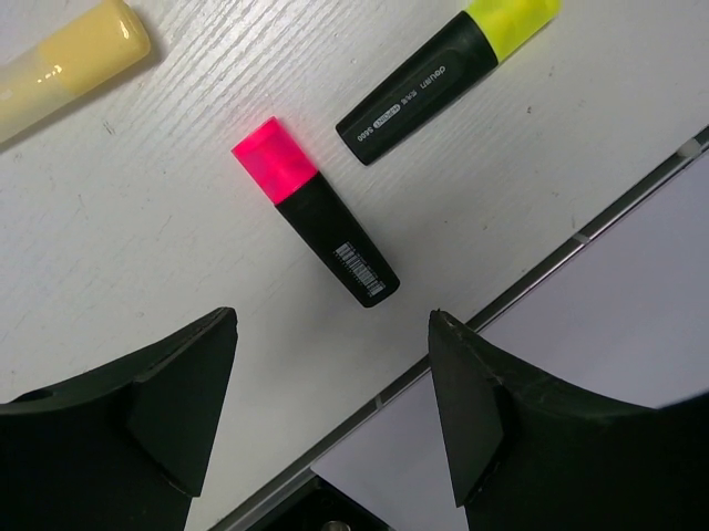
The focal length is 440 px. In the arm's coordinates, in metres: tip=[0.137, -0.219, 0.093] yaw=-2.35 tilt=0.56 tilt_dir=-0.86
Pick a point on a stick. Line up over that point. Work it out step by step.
Stick: at (67, 61)
Where the gripper would land: (329, 257)
Offset right in the picture ≈ -0.108 m
Offset up in the picture ≈ 0.089 m
Picture right, in the arm's axes = (cos(yaw), sin(yaw)) = (cos(-2.35), sin(-2.35)) = (-0.703, -0.711)
Picture up, in the arm's axes = (-sin(yaw), cos(yaw)) = (0.711, -0.703)
Move = offset right * picture right + offset up * picture up = -0.108 * (-0.703, -0.711) + 0.089 * (0.711, -0.703) = (0.139, 0.014) m
New position = tip + move = (0.137, -0.219) + (0.139, 0.014) = (0.276, -0.205) m
Distance to move = sqrt(0.139^2 + 0.014^2) = 0.140 m
Already lined up (within 0.02 m)? 0.140 >= 0.02, so no
